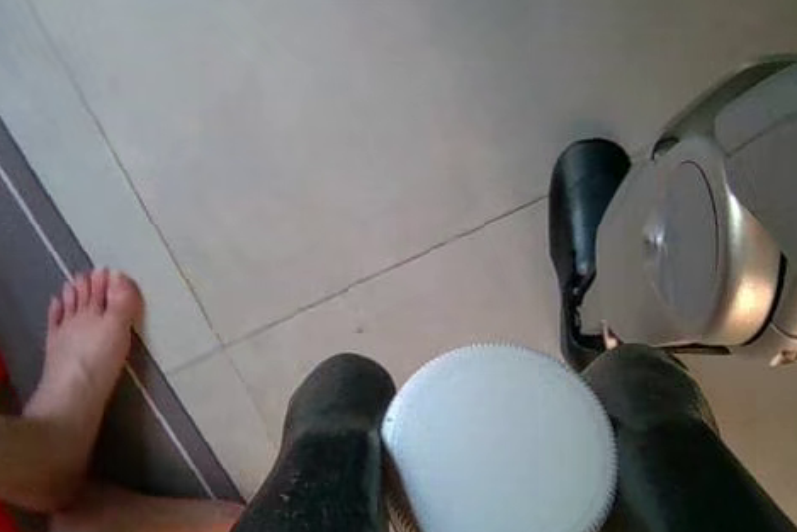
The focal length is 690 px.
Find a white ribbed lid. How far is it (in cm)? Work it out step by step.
Pixel: (500, 441)
Edge pixels: (399, 479), (614, 455)
Size in pixels = sqrt((614 - 399)^2 + (479 - 455)^2) = 216 px
Real size: about 2.4 cm
Depth = focal length * real size / size in pixels = 690 * 2.4 / 216 = 7.7 cm
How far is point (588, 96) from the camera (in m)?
0.555
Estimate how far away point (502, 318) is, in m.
0.634
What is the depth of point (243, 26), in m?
0.581
